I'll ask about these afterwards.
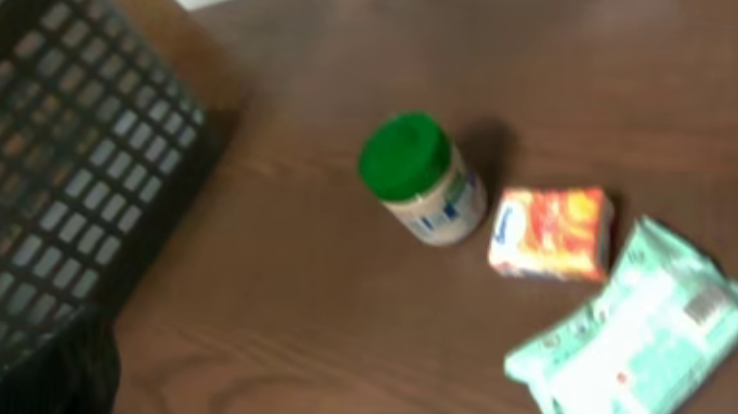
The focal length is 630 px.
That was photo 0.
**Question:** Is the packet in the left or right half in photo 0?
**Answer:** Right

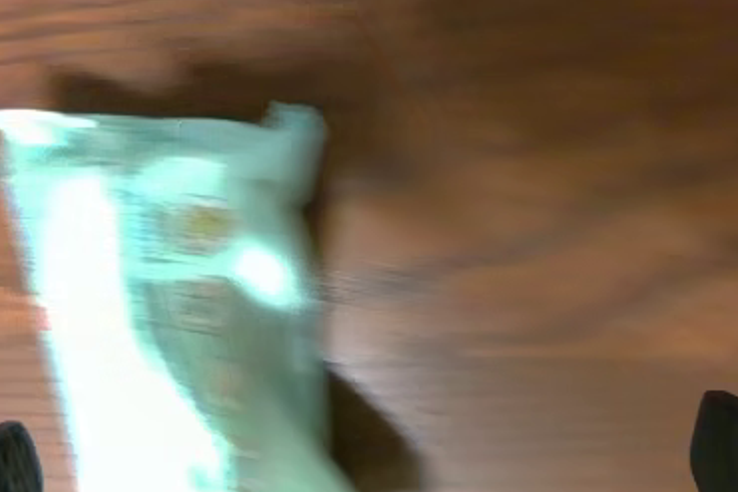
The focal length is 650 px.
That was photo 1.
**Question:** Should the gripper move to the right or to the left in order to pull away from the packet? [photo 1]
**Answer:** Right

